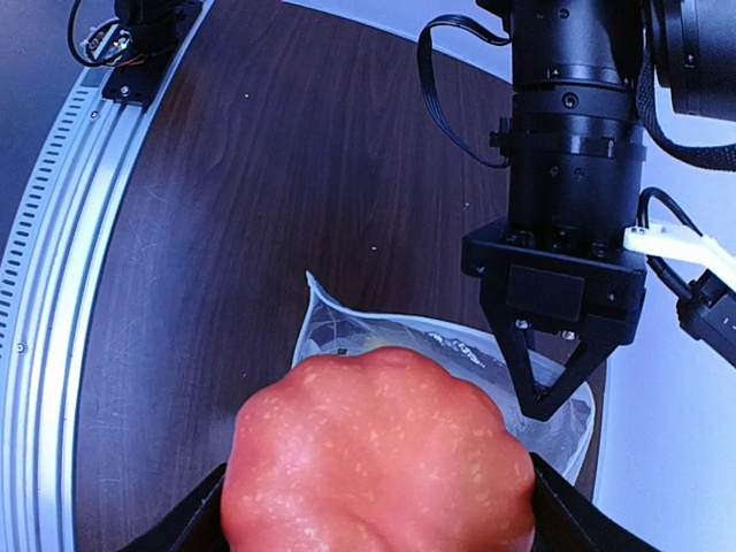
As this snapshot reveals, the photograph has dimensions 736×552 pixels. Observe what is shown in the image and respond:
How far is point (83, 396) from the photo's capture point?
11.81 inches

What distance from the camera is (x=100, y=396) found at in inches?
12.09

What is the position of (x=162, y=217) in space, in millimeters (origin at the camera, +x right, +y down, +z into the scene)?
(-223, -59, 369)

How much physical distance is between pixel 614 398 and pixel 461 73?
0.59m

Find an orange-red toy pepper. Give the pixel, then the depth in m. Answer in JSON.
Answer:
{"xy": [380, 449], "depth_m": 0.073}

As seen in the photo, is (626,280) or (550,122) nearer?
(626,280)

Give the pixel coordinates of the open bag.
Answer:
(345,334)

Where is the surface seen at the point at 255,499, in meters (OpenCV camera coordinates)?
(-0.023, 0.044, 0.065)

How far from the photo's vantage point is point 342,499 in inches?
2.58

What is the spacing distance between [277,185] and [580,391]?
0.36 m

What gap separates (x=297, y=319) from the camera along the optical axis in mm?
398

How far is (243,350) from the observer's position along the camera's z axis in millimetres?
371

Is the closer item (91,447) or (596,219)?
(596,219)

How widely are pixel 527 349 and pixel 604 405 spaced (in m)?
0.50

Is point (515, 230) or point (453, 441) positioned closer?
point (453, 441)

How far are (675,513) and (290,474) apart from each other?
2.031 feet

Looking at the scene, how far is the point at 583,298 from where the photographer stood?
0.11 meters

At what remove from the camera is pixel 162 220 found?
1.209 ft

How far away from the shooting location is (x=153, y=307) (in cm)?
34.7
